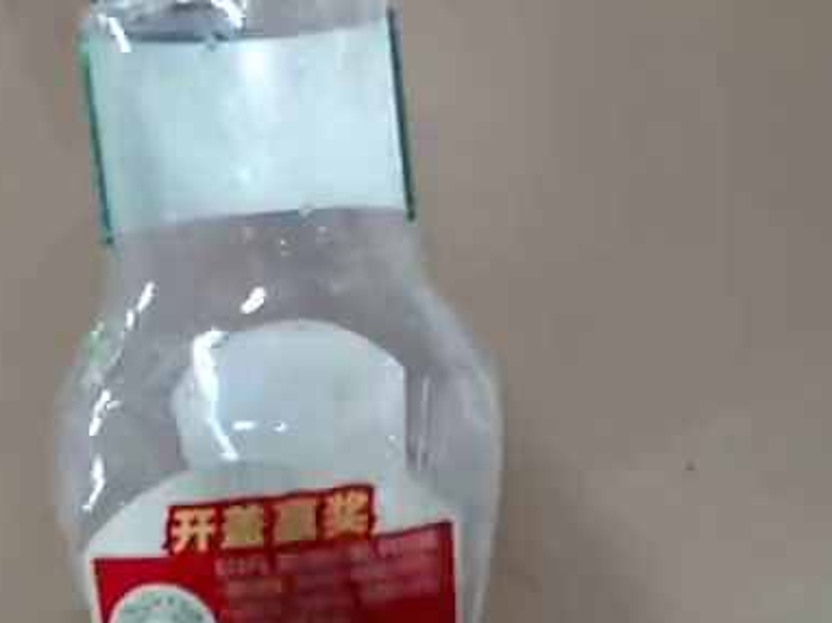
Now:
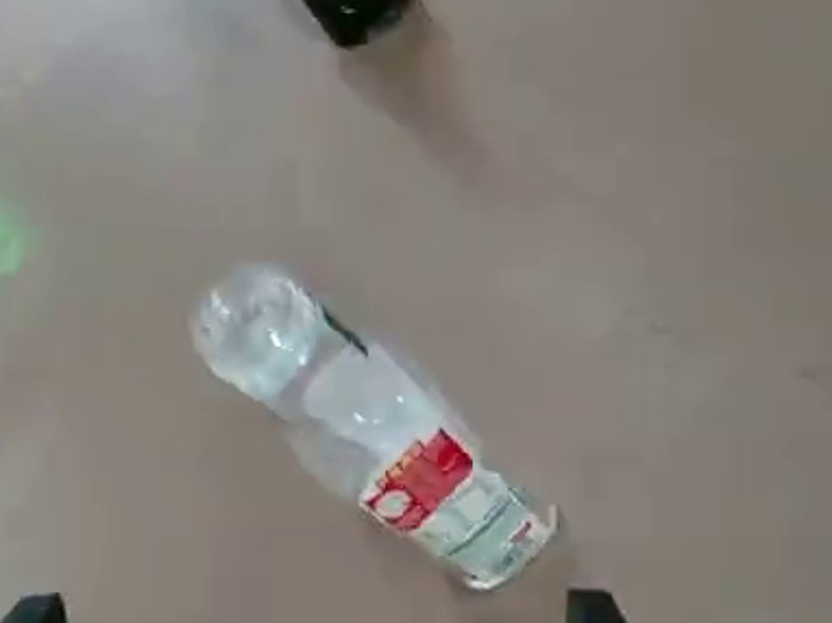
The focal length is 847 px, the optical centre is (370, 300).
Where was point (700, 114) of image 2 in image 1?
[565, 323]
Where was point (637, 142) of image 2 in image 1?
[501, 336]
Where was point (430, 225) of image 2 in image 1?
hidden
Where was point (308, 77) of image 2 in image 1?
hidden
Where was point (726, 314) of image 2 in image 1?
[561, 575]
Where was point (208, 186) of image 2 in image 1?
[33, 216]
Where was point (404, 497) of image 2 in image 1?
out of view
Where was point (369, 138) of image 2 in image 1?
hidden
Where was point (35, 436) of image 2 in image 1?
out of view
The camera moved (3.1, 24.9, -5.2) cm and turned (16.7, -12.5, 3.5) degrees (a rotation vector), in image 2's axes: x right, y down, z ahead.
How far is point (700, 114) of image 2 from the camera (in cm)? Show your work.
Same point in image 1: (565, 323)
Lens distortion: small
Corrected for the turn = (565, 323) rotated by (-16.7, 12.5, -3.5) degrees = (801, 573)
Shift in y = 573 - 114 = 459 px
Pixels from centre = 573 - 300 = 273 px
Depth = (focal length * move down - pixels from centre * move ahead) / shift = (847 * 24.9 - 273 * (-5.2)) / 459 = (21090.3 - (-1419.6)) / 459 = 22509.9 / 459 = 49.0 cm
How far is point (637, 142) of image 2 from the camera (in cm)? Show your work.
Same point in image 1: (501, 336)
Lens distortion: small
Corrected for the turn = (501, 336) rotated by (-16.7, 12.5, -3.5) degrees = (726, 590)
Shift in y = 590 - 142 = 448 px
Pixels from centre = 590 - 300 = 290 px
Depth = (focal length * move down - pixels from centre * move ahead) / shift = (847 * 24.9 - 290 * (-5.2)) / 448 = (21090.3 - (-1508)) / 448 = 22598.3 / 448 = 50.4 cm
